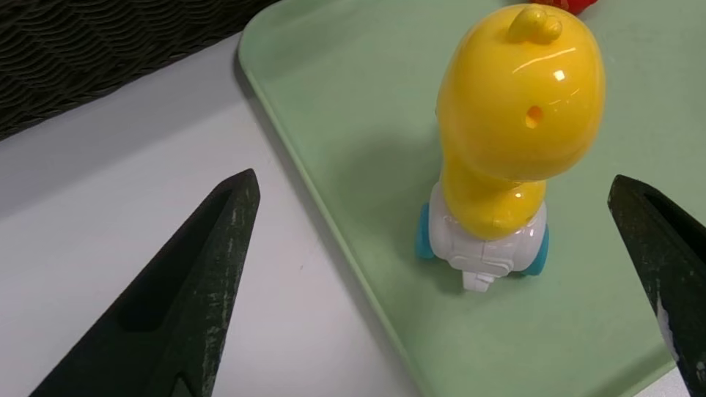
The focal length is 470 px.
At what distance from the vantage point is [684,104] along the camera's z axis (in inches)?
9.33

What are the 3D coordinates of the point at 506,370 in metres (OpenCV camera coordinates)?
(0.066, 0.073, 0.194)

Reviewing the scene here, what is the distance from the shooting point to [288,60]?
0.276 meters

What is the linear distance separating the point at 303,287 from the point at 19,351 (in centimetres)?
13.0

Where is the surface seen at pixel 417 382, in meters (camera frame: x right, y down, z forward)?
(0.027, 0.076, 0.192)

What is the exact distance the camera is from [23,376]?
0.720ft

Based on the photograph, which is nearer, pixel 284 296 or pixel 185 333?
pixel 185 333

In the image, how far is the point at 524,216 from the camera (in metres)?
0.174

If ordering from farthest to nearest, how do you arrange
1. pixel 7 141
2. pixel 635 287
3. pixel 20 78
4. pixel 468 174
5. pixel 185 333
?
pixel 7 141, pixel 20 78, pixel 635 287, pixel 468 174, pixel 185 333

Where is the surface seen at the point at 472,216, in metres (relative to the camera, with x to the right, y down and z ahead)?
(0.046, 0.007, 0.176)

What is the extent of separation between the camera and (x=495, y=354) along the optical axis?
19.7cm

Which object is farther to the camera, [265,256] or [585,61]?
[265,256]

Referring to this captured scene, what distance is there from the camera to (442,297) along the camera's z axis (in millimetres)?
210

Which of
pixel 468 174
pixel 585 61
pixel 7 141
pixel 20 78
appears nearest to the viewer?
pixel 585 61

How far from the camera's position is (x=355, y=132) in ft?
0.825

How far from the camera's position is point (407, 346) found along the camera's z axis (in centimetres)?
20.3

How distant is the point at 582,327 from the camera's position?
0.649 ft

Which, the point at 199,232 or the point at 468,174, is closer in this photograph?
the point at 199,232

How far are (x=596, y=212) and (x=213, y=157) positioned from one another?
19.6 cm

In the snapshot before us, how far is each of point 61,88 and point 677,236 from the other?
287 mm

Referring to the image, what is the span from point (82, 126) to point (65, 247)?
71 mm

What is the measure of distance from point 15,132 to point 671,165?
0.350 metres

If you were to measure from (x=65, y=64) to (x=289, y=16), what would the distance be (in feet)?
0.389
